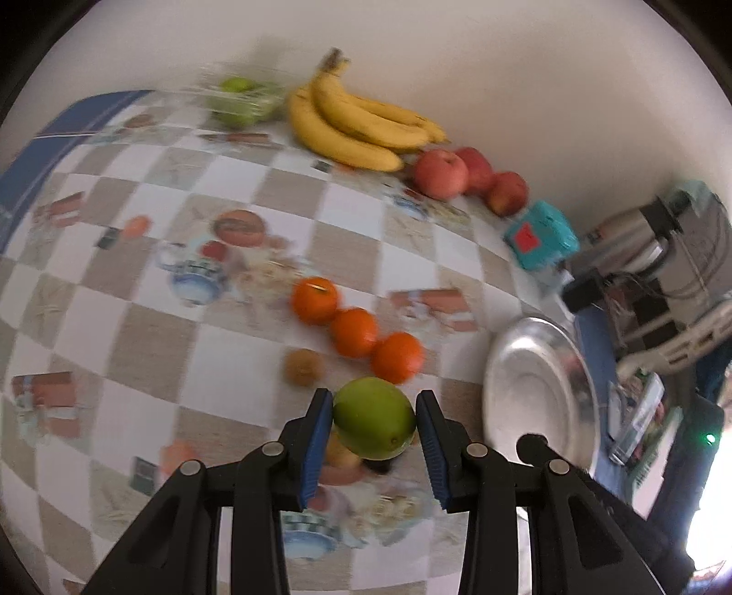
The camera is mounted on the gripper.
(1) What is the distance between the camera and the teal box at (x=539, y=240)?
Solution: It's about 33.1 centimetres away.
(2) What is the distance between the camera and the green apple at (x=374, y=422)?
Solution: It's about 10.7 centimetres away.
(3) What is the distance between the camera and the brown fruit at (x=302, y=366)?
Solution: It's about 17.5 centimetres away.
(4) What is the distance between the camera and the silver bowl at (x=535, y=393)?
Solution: It's about 28.2 centimetres away.
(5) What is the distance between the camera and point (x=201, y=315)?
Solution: It's about 18.0 centimetres away.
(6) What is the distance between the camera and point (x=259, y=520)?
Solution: It's about 4.9 centimetres away.
